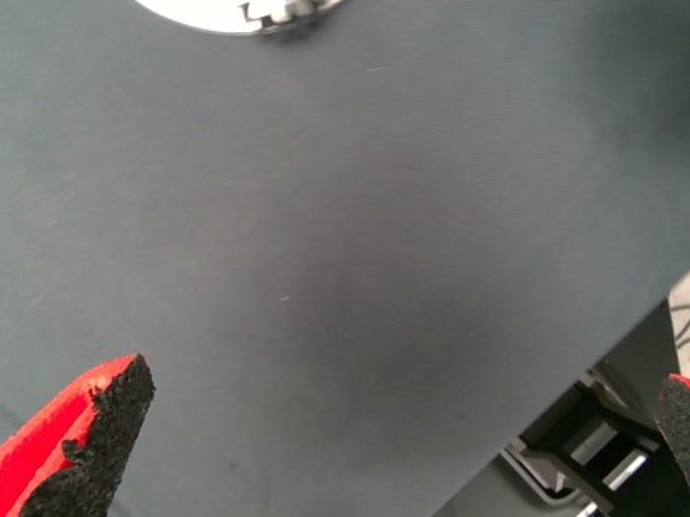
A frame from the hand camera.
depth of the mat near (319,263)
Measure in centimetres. Estimated at 23.3 centimetres.
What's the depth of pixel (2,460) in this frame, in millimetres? That's 69 millimetres.
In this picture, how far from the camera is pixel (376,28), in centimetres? About 22.6 centimetres.
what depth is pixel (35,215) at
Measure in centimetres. Close to 21.6 centimetres.
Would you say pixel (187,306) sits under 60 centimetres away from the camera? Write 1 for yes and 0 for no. 1
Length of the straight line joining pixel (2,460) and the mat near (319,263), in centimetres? Just about 16.9 centimetres.
